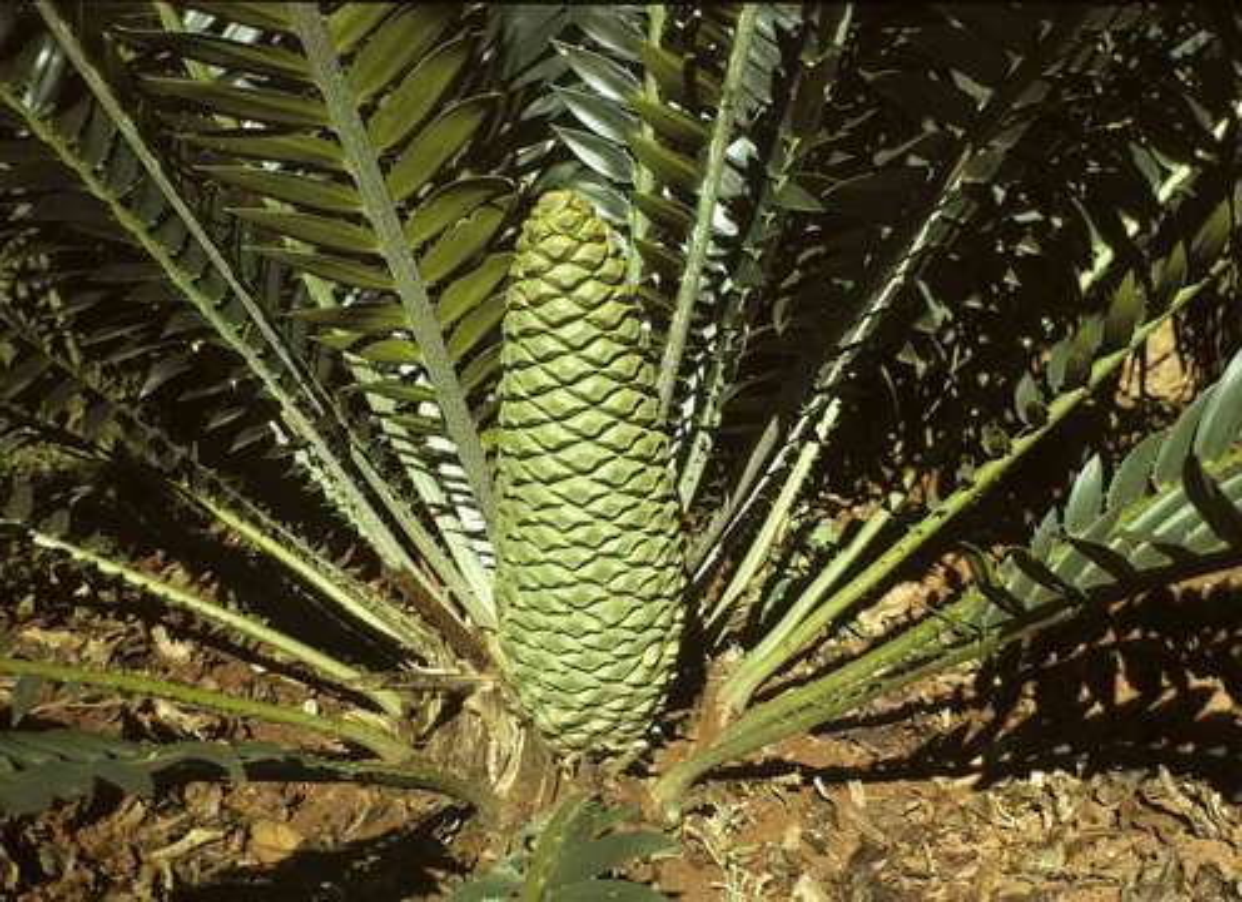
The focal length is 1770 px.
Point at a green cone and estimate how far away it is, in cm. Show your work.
Location: (582, 492)
Edge pixels: (567, 191), (602, 752)
Size in pixels = √((602 - 567)² + (752 - 191)²) = 562 px
Real size ≈ 40.0 cm
Distance = focal length × real size / size in pixels = 1770 × 40.0 / 562 = 126.0 cm
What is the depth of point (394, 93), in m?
1.06
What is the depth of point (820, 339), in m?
1.31
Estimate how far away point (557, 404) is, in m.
1.20
